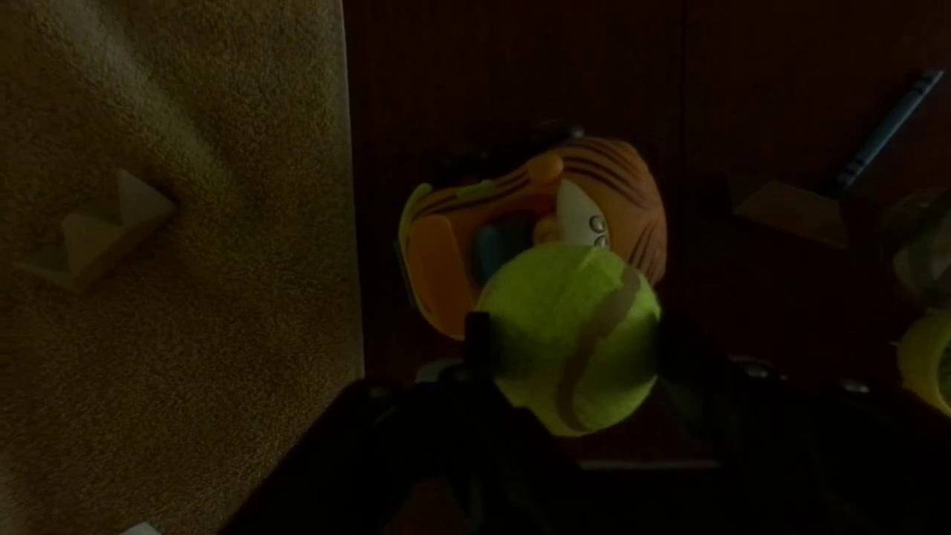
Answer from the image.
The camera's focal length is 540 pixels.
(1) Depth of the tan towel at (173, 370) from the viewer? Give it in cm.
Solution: 26.2 cm
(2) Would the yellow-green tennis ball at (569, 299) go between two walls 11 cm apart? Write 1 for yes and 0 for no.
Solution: 1
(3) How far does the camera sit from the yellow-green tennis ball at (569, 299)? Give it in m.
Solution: 0.162 m
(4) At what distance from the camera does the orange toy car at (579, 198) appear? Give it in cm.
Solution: 21.5 cm
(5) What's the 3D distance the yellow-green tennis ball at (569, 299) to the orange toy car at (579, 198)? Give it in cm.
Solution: 6.7 cm
